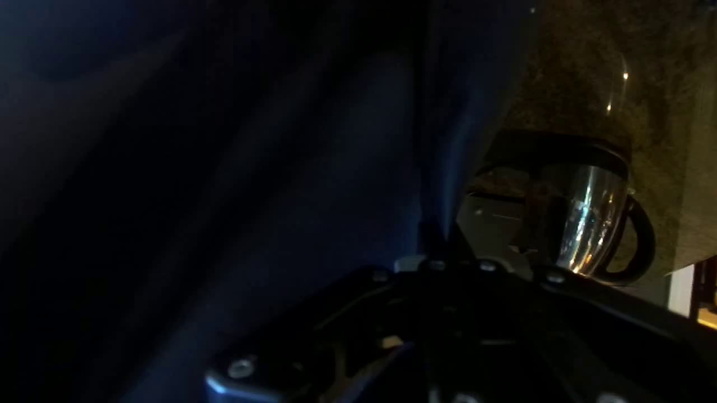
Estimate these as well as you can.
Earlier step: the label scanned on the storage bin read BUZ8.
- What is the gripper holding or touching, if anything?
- Too dark to tell for sure
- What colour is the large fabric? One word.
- Blue
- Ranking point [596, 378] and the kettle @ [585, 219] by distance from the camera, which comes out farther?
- The kettle @ [585, 219]
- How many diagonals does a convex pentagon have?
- A convex pentagon has five diagonals.
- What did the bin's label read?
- BUZ8
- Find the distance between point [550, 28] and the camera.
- About 0.501m
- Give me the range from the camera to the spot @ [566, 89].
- About 0.585m
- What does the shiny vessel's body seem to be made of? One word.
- Metal
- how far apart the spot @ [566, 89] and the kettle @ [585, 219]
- About 0.205m
